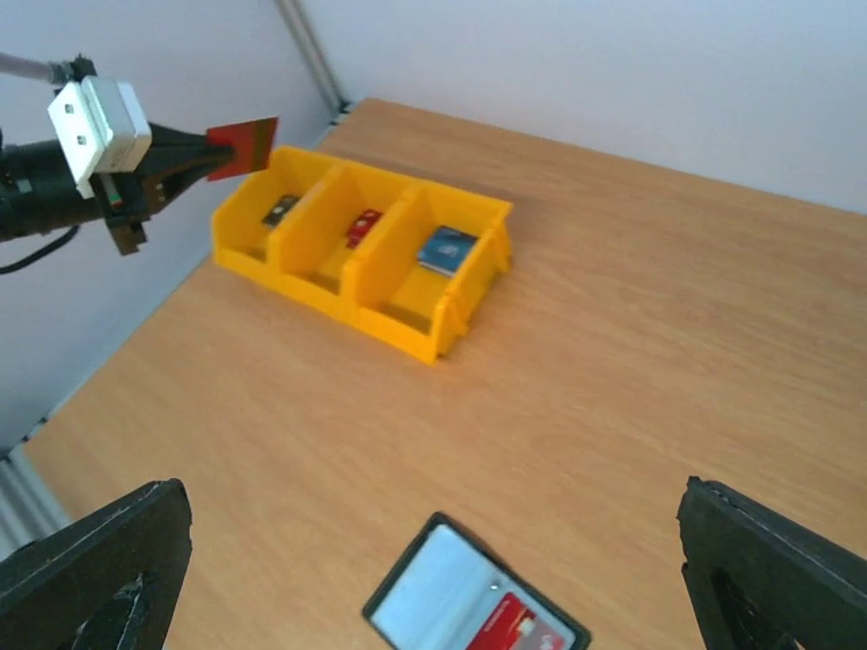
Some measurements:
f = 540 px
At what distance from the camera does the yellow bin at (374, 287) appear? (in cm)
58.8 centimetres.
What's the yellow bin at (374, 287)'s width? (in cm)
18.2 centimetres.
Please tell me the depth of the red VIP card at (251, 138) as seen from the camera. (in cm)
40.5 centimetres.
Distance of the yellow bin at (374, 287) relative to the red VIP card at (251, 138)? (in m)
0.223 metres.
